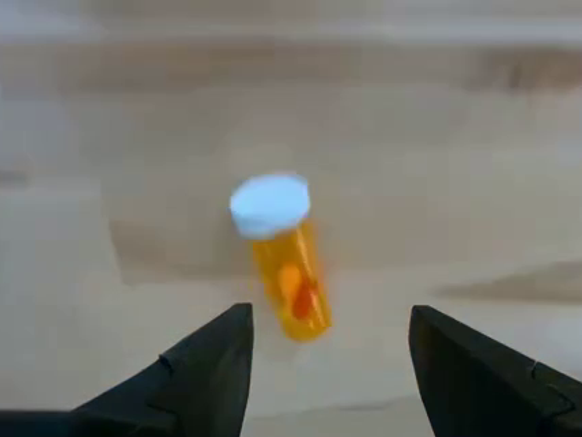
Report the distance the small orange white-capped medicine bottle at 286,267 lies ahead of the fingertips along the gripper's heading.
approx. 66mm

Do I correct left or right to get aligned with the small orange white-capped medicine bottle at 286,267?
left

